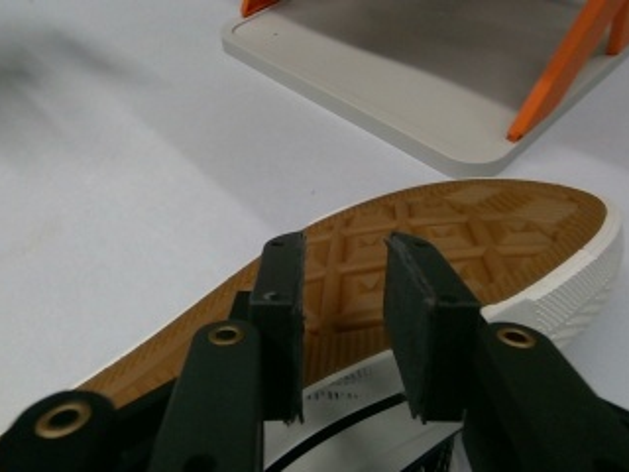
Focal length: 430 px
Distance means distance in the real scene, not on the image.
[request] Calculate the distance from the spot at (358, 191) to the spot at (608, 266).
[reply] 12.4cm.
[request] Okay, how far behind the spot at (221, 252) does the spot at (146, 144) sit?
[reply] 5.8cm.
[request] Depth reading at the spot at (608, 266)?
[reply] 12.6cm.
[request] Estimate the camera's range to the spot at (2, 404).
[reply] 17.0cm.
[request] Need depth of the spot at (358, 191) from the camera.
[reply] 22.9cm.
